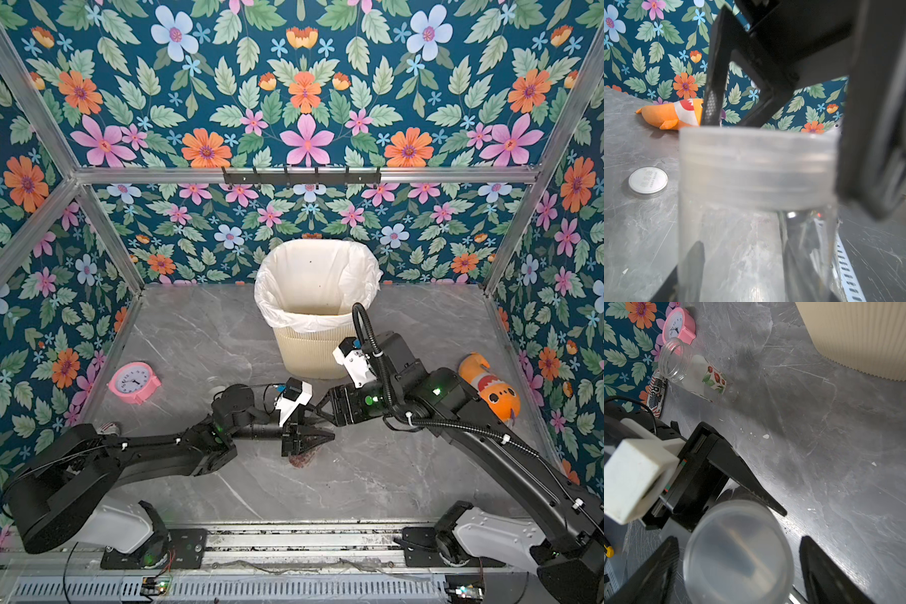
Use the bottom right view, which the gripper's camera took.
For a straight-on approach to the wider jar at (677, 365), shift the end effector 94mm to the left and 80mm up.
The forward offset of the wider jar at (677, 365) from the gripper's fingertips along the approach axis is 243mm.
